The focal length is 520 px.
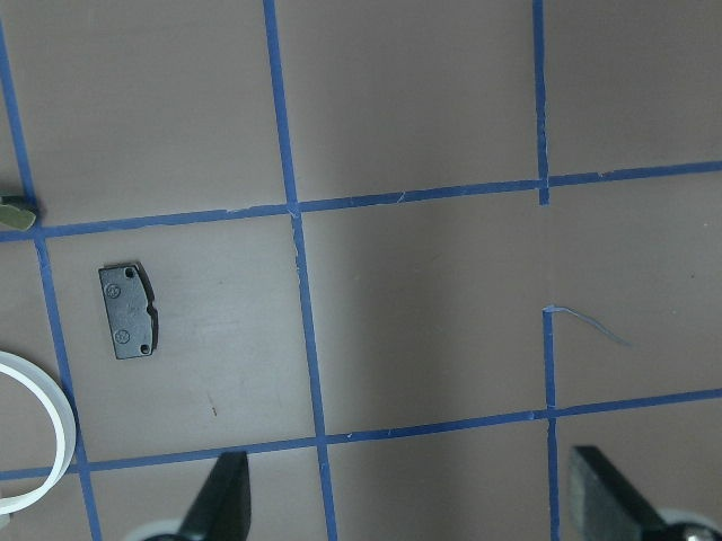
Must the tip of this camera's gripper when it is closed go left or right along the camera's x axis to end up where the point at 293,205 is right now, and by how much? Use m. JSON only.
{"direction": "left", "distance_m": 0.079}

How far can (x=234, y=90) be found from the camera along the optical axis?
0.48 m

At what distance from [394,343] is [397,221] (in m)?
0.12

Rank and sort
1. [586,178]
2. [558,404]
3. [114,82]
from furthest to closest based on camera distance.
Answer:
[558,404] → [586,178] → [114,82]

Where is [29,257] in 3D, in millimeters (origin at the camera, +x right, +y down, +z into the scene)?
(-315, -14, 492)

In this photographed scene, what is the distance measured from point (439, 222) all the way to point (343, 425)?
22.9cm

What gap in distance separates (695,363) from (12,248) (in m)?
0.69

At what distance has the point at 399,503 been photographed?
556mm

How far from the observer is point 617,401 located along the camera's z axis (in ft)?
1.81

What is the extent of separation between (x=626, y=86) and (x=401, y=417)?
0.39m

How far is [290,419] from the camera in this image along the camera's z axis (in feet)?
1.75

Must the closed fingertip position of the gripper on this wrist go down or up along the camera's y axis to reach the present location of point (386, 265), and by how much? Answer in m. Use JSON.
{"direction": "up", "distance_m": 0.064}

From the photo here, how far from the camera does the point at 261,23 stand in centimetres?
47.2

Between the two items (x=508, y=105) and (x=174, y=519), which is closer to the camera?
(x=508, y=105)

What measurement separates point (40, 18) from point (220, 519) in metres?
0.51

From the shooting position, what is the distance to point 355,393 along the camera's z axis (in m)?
0.53

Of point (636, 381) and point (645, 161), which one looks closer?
point (645, 161)

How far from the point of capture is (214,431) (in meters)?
0.53

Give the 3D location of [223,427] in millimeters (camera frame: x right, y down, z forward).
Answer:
(-142, 158, 531)

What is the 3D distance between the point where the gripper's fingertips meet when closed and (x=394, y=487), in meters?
0.43

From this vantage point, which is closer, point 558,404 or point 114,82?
point 114,82

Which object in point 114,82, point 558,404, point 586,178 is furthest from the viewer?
point 558,404

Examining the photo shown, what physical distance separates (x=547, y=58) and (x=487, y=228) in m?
0.17

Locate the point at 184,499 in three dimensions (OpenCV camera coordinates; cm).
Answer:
(-18.6, 23.5, 54.1)

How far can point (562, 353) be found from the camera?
1.769 ft

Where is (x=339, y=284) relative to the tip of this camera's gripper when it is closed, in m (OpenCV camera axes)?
(-0.037, -0.046, 0.354)

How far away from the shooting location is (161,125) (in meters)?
0.48
